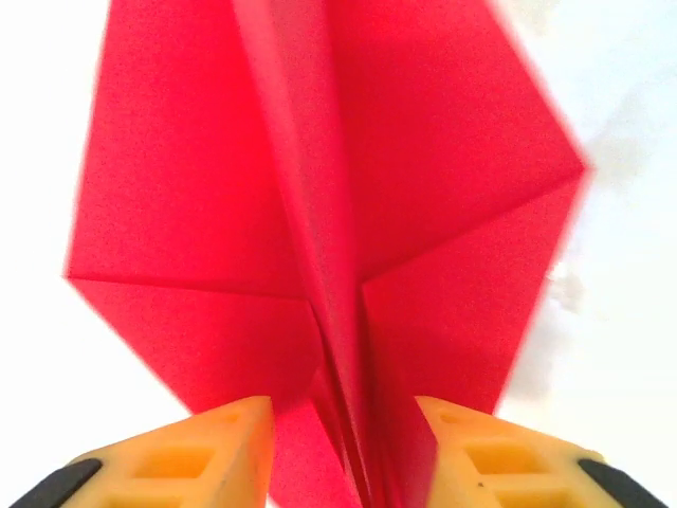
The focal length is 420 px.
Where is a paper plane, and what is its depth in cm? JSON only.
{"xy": [317, 191], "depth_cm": 8.9}
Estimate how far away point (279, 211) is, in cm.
9.9
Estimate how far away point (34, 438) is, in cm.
11.1
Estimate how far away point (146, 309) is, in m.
0.098
